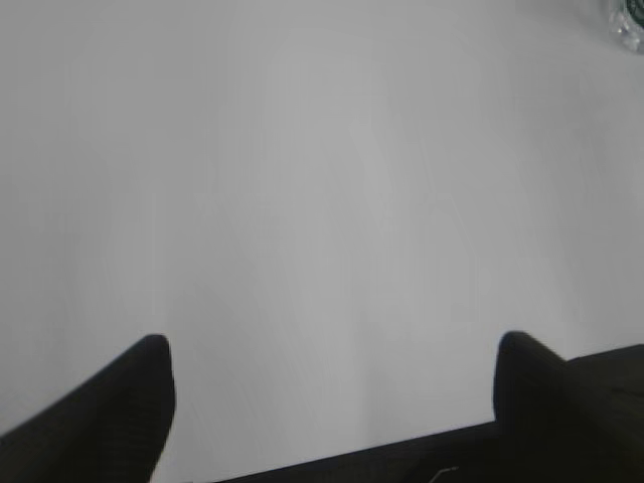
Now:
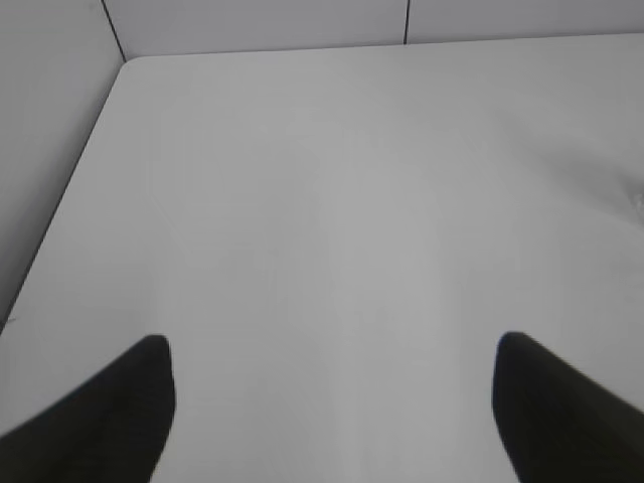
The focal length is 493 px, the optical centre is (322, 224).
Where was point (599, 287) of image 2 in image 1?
[567, 132]
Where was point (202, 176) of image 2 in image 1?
[87, 50]
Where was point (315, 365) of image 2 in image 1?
[263, 271]
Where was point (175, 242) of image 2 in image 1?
[71, 144]
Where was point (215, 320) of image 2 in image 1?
[141, 236]
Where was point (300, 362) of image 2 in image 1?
[246, 270]
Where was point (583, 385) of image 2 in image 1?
on the gripper
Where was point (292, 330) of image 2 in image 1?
[231, 235]
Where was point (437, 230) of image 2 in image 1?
[384, 87]
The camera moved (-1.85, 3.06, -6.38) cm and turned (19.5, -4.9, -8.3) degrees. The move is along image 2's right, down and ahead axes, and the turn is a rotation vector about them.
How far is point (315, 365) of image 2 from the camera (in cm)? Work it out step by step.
Match in image 1: (263, 271)
Lens distortion: small
Corrected for the turn = (263, 271) rotated by (-19.5, 4.9, 8.3) degrees = (283, 445)
Parallax in y = 445 - 365 = 80 px
Pixels from centre = 445 - 224 = 221 px
Depth = (focal length · move down - pixels from centre · move ahead) / parallax = (493 · 3.06 - 221 · (-6.38)) / 80 = (1508.58 - (-1409.98)) / 80 = 2918.56 / 80 = 36.5 cm
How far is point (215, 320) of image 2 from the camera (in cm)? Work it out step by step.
Match in image 1: (141, 236)
Lens distortion: small
Corrected for the turn = (141, 236) rotated by (-19.5, 4.9, 8.3) degrees = (166, 384)
Parallax in y = 384 - 320 = 64 px
Pixels from centre = 384 - 224 = 160 px
Depth = (focal length · move down - pixels from centre · move ahead) / parallax = (493 · 3.06 - 160 · (-6.38)) / 64 = (1508.58 - (-1020.8)) / 64 = 2529.38 / 64 = 39.5 cm
